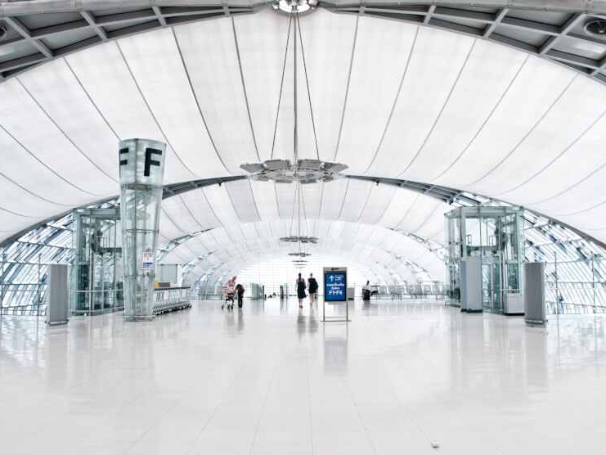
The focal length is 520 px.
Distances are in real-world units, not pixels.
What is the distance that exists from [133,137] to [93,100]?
358 centimetres

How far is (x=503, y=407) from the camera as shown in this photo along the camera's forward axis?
5620mm

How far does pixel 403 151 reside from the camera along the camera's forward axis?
98.2 feet

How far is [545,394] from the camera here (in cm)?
624

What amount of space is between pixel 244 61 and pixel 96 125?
8381 mm

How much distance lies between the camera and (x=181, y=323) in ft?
56.1

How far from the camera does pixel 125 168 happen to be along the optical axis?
1783cm

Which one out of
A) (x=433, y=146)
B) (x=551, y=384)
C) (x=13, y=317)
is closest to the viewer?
(x=551, y=384)

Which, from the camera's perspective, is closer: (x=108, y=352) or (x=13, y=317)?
(x=108, y=352)

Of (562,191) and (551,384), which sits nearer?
(551,384)

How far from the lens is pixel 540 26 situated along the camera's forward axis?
1762cm

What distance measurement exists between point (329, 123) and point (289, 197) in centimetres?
2167

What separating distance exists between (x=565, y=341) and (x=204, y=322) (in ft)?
37.2

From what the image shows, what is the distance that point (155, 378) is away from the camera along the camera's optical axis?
730 centimetres

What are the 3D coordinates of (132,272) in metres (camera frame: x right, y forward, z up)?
(-5.91, 17.83, -1.54)

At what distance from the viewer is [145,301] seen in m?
17.6

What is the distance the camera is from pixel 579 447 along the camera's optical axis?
4.36 meters

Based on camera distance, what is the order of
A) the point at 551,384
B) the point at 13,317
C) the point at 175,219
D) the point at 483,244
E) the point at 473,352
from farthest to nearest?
the point at 175,219 → the point at 483,244 → the point at 13,317 → the point at 473,352 → the point at 551,384

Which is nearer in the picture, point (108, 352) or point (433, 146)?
point (108, 352)

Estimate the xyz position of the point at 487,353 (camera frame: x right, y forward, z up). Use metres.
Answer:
(3.47, 9.75, -2.36)

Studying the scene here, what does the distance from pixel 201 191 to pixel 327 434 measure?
143 feet

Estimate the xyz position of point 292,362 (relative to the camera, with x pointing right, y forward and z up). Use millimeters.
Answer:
(-180, 8702, -2276)

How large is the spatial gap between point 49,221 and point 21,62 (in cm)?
2709
